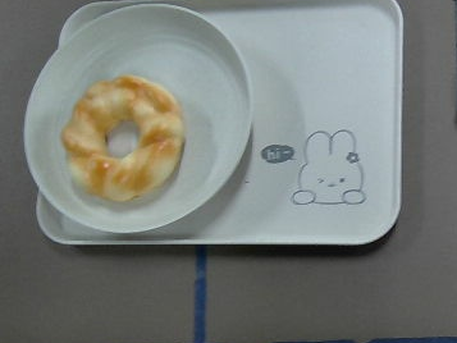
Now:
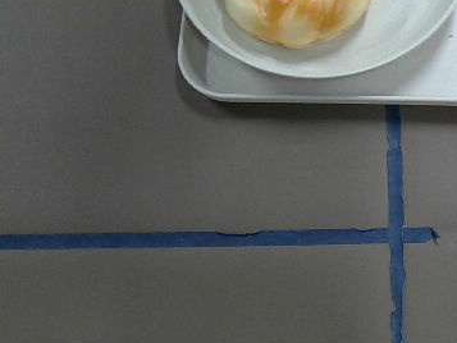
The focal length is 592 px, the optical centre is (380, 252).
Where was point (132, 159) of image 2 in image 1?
[9, 291]
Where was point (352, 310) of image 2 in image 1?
out of view
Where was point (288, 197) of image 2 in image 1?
[120, 320]
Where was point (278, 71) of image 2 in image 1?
[100, 225]
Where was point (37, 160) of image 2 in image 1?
out of view
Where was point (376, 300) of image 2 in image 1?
out of view
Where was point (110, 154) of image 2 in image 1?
out of view
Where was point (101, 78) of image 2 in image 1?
out of view
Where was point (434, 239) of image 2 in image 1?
out of view
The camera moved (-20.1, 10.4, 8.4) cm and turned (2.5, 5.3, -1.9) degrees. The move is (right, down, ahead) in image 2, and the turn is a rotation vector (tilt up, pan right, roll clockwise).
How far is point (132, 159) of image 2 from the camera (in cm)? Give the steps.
In image 1: (9, 291)
Lens distortion: small
Corrected for the turn = (9, 291) rotated by (-2.5, -5.3, 1.9) degrees = (-75, 306)
Shift in x = -75 − 132 = -207 px
Pixels from centre = -75 − 380 = -455 px
Depth = (focal length × move right − pixels from centre × move ahead) / shift = (592 × (-20.1) − (-455) × 8.4) / (-207) = (-11899.2 − (-3822)) / (-207) = -8077.2 / (-207) = 39.0 cm
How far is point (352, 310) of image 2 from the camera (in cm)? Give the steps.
In image 1: out of view, so can't triangulate
Estimated depth ≈ 36.1 cm
